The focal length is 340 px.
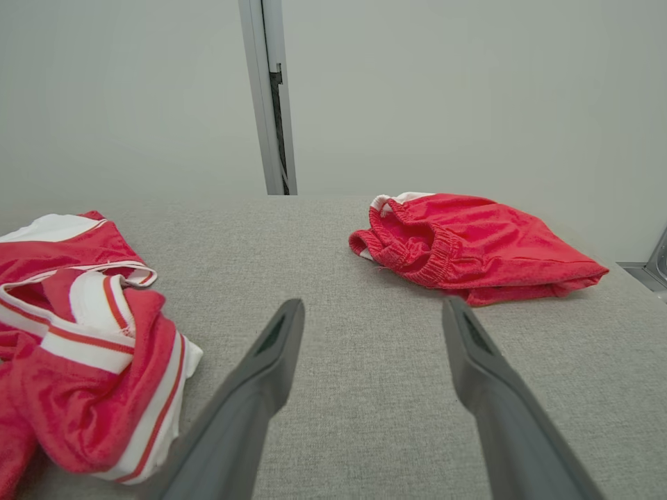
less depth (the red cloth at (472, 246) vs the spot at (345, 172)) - The red cloth at (472, 246).
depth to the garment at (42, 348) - 17 cm.
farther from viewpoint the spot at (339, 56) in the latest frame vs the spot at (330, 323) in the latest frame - The spot at (339, 56) in the latest frame.
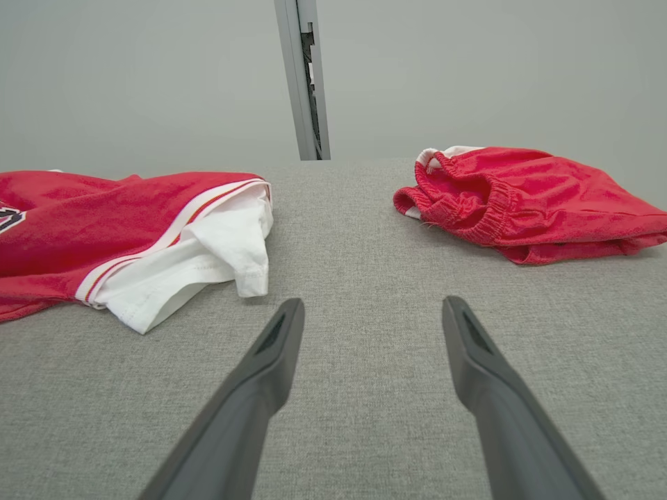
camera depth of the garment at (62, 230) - 23 cm.
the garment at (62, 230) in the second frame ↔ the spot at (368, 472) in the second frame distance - 23 cm.
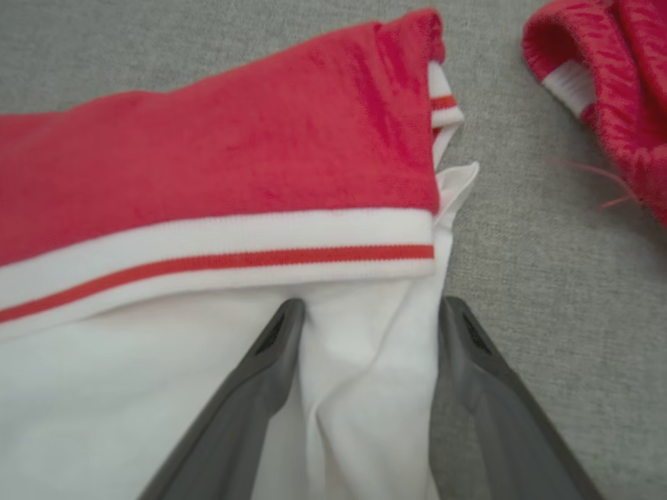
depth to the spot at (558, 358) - 9 cm.
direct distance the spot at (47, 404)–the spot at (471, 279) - 12 cm.
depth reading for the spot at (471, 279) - 9 cm.
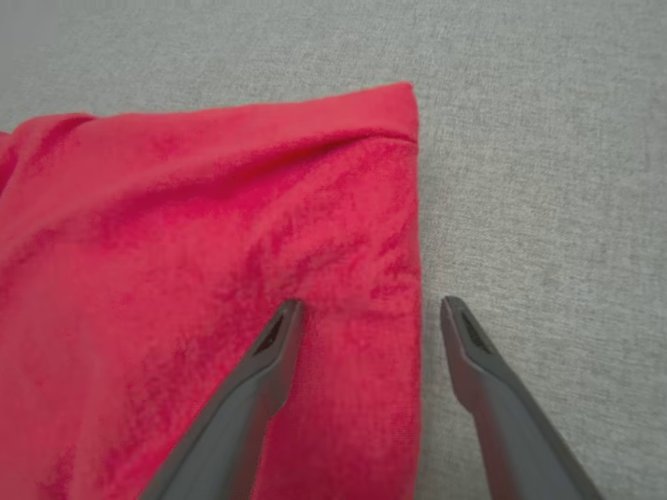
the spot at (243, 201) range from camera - 12 cm.
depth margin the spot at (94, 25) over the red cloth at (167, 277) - 7 cm.
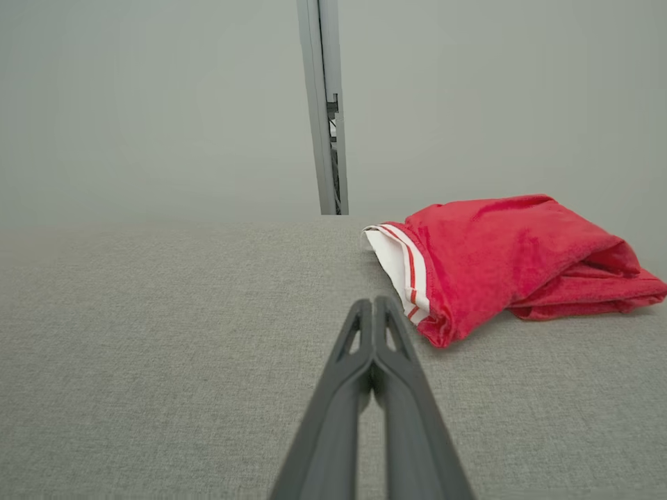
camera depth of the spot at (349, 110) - 56 cm.
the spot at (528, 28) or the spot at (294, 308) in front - The spot at (294, 308).
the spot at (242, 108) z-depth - 57 cm.
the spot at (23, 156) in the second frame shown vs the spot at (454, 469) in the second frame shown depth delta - 47 cm.
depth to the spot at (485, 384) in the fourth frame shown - 7 cm.
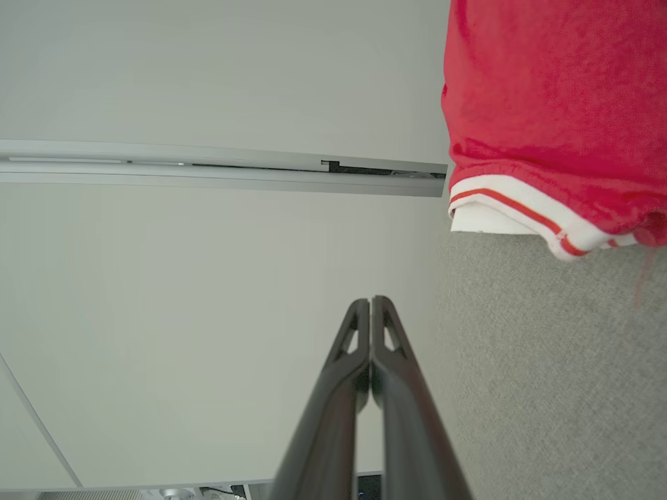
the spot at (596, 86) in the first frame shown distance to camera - 54 cm.
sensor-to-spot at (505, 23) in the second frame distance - 47 cm.
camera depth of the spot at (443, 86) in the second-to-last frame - 53 cm.
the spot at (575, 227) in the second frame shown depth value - 21 cm.
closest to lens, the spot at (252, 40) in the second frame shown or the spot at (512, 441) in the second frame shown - The spot at (512, 441) in the second frame shown.
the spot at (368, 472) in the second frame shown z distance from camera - 15 cm.
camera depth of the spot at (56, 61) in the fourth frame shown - 19 cm.
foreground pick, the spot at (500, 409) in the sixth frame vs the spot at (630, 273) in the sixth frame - The spot at (630, 273) in the sixth frame.
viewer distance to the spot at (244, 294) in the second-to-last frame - 31 cm.
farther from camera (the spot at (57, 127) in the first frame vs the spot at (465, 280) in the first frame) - The spot at (57, 127) in the first frame.
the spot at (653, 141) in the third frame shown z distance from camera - 7 cm.
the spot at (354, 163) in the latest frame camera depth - 51 cm.
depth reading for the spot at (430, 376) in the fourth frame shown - 10 cm.
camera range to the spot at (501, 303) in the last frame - 26 cm.
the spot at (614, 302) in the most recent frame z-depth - 15 cm.
